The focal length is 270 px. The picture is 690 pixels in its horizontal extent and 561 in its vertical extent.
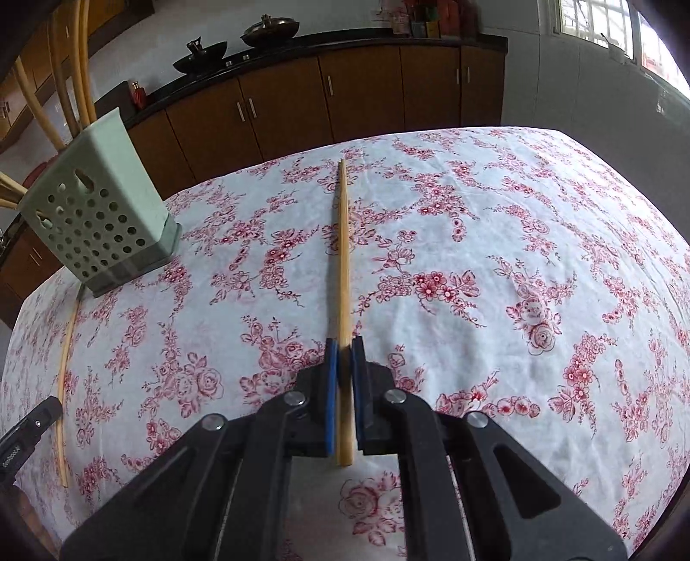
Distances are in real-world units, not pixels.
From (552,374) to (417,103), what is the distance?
1.475 meters

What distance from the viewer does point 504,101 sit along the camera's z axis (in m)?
1.165

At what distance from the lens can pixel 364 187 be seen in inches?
8.73

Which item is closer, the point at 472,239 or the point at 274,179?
the point at 472,239

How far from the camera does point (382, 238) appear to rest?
0.178 m

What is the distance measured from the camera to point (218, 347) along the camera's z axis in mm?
139

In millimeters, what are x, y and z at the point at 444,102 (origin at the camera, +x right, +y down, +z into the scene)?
(562, -999, 1160)

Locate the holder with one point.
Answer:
(95,216)

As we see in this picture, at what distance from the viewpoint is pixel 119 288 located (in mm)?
191

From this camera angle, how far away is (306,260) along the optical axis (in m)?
0.173

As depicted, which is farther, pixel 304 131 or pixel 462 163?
pixel 304 131

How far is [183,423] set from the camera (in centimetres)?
11.0

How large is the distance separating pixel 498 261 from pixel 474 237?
0.026 m

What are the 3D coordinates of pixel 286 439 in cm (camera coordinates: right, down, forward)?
(-1.5, 4.3, 6.1)

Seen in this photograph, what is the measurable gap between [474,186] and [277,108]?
3.813 ft

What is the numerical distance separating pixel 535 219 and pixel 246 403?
24.3 cm

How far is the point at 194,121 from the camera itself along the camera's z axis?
3.010 feet

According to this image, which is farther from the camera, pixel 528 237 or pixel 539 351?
pixel 528 237
